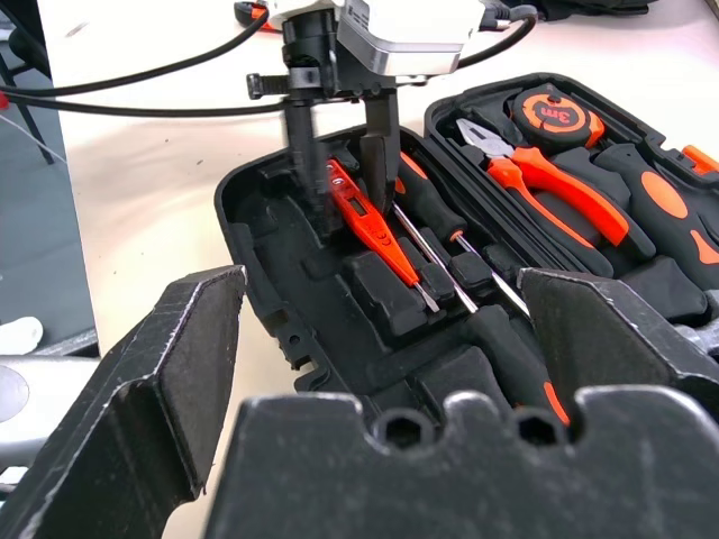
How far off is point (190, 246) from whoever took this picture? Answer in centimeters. Approx. 26.8 centimeters
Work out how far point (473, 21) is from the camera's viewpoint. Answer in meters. Approx. 0.165 meters
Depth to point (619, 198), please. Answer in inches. Approx. 10.6 inches
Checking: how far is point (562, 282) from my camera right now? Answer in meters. Approx. 0.083 meters
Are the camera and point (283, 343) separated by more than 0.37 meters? No
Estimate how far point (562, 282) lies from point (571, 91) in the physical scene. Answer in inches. Approx. 12.4 inches
